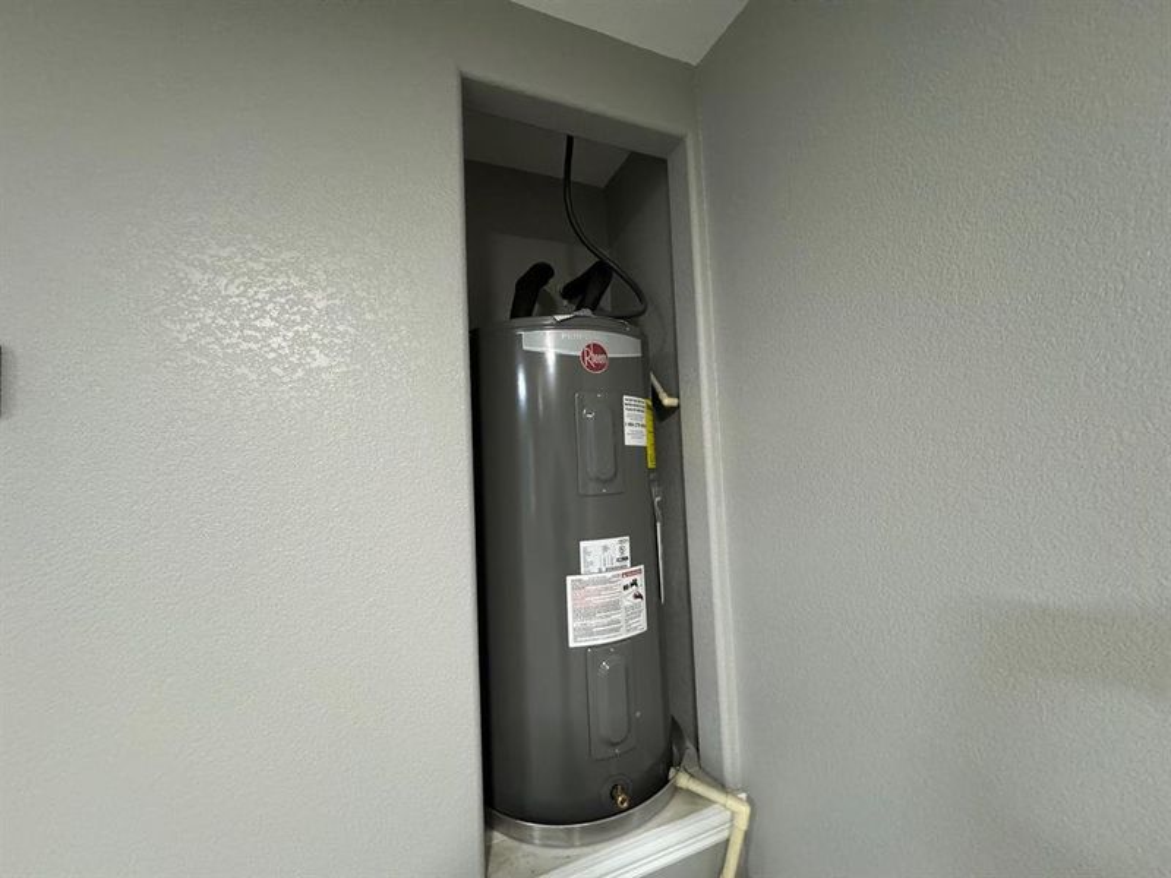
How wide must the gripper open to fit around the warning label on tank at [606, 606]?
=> ~0.22 meters
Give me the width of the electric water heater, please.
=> ~0.45 meters
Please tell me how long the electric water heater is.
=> ~1.31 meters
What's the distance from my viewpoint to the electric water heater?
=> ~1.60 meters
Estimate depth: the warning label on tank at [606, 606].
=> ~1.62 meters
